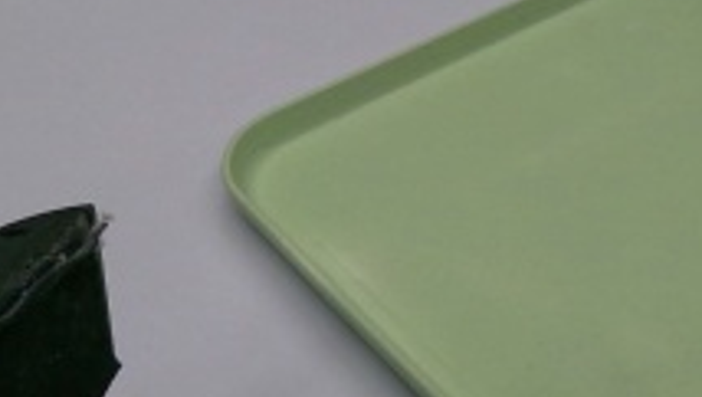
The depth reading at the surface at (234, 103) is 297 millimeters.
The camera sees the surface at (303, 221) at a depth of 235 millimeters.
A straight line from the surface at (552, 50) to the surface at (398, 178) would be 107 millimeters long.
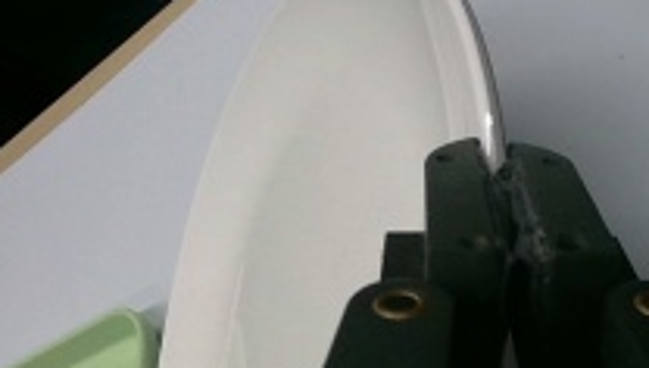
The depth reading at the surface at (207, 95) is 377 millimeters.
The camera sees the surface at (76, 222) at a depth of 420 millimeters.
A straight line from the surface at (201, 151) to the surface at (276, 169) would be 132 millimeters long.
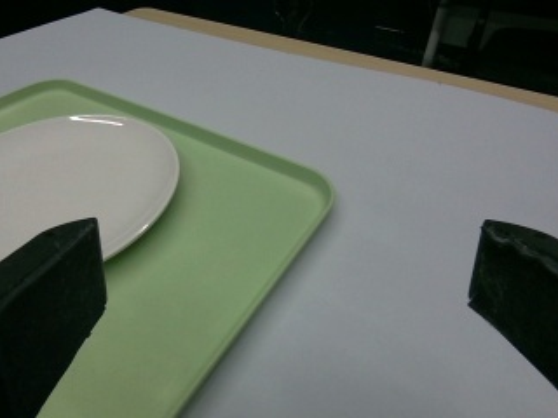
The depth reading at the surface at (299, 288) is 242 millimeters.
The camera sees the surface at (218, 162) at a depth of 326 millimeters.
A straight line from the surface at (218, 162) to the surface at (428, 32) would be 1898 millimeters long.
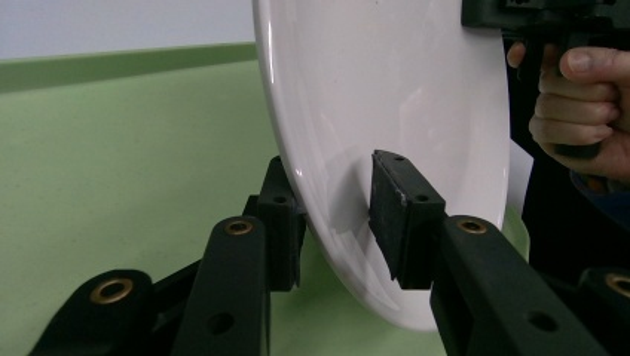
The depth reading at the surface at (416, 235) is 81 millimeters.
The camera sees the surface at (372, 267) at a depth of 109 millimeters.
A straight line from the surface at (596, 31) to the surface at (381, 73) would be 158 millimeters long.
